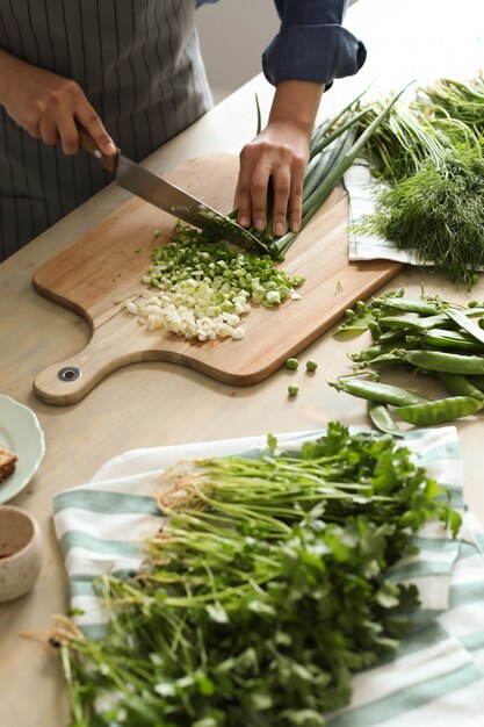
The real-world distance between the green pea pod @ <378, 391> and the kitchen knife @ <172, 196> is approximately 1 ft.
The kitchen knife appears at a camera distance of 5 ft.
